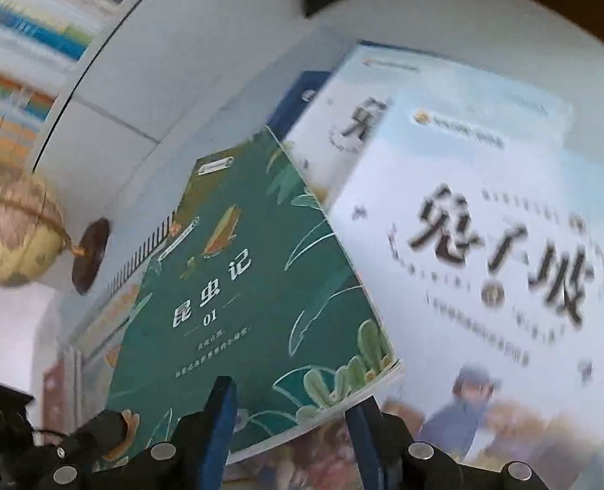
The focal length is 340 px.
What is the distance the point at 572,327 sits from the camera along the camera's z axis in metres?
0.100

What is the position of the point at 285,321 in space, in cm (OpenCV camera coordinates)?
(-0.6, 2.9, 12.5)

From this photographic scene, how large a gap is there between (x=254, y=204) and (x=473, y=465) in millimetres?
174

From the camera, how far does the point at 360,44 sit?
238 millimetres

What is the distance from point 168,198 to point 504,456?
39.5 centimetres

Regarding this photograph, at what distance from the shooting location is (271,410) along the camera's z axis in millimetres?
104

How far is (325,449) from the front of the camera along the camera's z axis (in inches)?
5.47

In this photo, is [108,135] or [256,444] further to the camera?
[108,135]

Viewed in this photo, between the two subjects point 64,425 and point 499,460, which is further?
point 64,425

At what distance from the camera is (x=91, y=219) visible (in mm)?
572

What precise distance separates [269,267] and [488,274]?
0.096 meters

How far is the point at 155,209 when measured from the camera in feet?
1.290

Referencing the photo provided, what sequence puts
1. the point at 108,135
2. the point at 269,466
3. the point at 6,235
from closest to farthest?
1. the point at 269,466
2. the point at 6,235
3. the point at 108,135

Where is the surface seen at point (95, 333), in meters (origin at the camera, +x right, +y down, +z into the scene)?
(-0.295, 0.116, 0.405)

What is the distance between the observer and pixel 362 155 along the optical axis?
17.8cm

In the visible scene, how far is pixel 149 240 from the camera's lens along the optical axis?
0.373 meters

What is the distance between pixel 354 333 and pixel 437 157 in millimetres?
103
